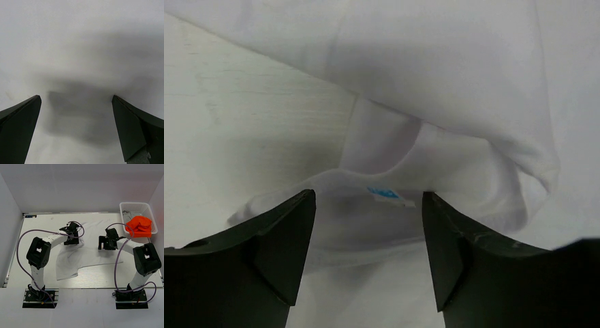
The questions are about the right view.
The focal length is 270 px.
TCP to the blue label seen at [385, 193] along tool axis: 0.6cm
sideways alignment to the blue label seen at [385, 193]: Right 1.0cm
